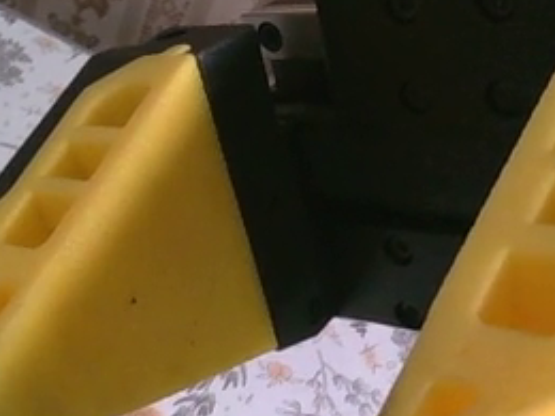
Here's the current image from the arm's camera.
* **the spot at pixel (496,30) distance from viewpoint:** 12.6cm
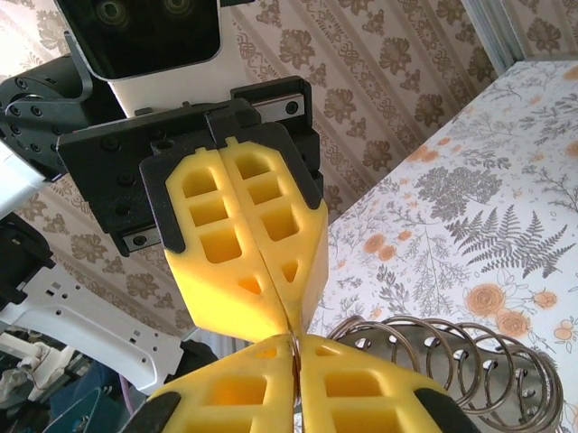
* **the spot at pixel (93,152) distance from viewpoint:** 12.3cm
